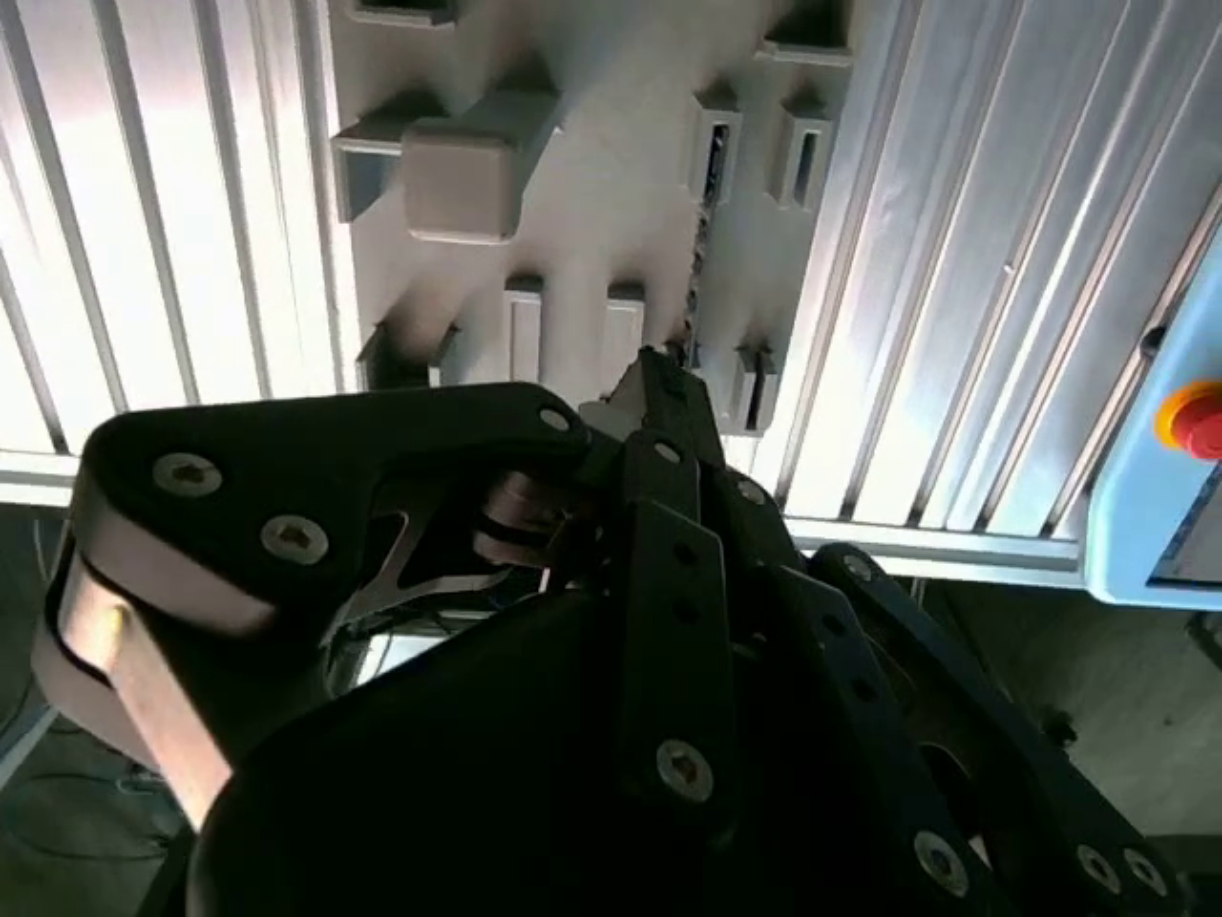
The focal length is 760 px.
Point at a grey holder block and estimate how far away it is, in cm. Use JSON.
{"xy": [804, 151], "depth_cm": 30.4}
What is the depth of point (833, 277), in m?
0.353
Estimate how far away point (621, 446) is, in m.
0.127
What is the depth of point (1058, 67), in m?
0.303
